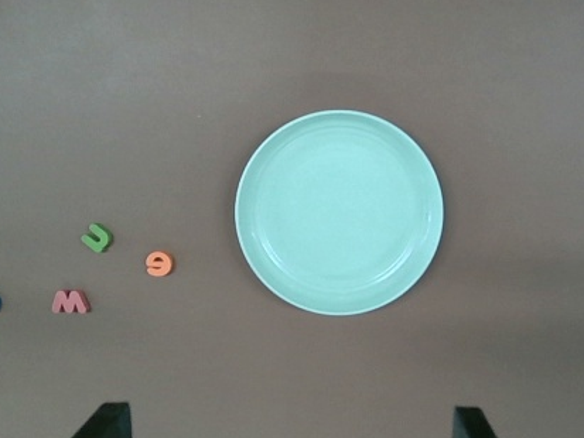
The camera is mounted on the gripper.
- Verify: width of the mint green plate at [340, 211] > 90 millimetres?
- yes
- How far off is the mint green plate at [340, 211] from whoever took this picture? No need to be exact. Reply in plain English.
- The depth of the mint green plate at [340, 211] is 543 millimetres.
